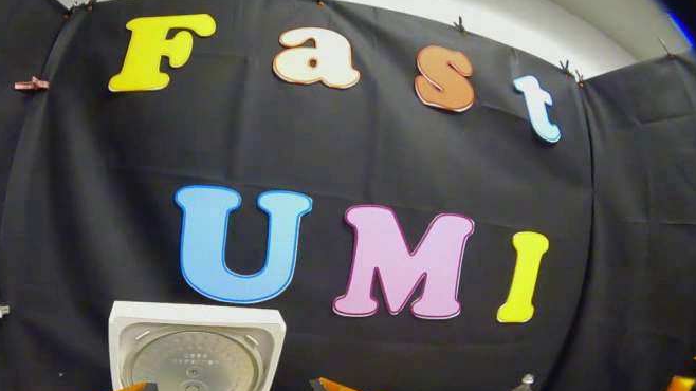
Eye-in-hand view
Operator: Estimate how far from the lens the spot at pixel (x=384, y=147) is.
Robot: Approximately 909 millimeters.
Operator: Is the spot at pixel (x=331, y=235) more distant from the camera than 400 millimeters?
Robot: Yes.
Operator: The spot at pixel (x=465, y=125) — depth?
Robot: Approximately 979 millimeters.
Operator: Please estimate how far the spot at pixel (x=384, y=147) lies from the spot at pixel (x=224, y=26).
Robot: Approximately 630 millimeters.
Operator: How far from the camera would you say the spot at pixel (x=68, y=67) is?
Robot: Approximately 733 millimeters.
